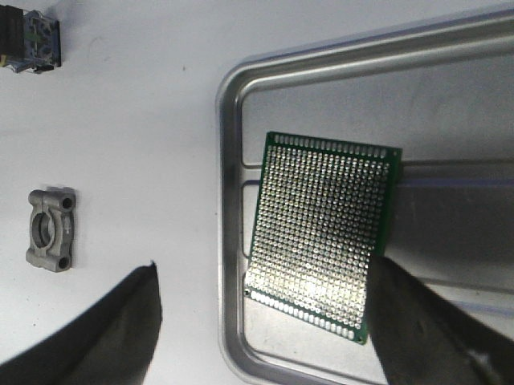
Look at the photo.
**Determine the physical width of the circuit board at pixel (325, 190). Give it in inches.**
approx. 2.4 inches

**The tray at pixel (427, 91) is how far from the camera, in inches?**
approx. 5.8 inches

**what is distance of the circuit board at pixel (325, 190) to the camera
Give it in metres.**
approx. 0.168 metres

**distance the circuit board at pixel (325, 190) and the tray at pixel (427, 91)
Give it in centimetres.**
approx. 5.4 centimetres

